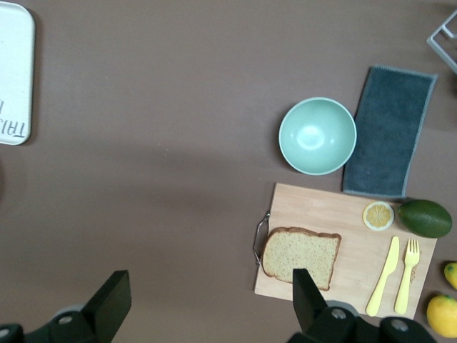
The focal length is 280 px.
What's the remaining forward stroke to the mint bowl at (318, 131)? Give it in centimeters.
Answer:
36.2
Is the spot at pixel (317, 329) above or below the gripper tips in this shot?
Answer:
below
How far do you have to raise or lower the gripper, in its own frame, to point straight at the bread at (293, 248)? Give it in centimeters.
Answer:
down 12.8
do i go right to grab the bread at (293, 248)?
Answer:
yes
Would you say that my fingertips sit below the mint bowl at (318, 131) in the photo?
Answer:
yes
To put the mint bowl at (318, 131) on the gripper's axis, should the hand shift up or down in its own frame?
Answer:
up
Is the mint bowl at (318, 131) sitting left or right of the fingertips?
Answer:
right
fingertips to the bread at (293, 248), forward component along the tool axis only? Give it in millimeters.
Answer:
356
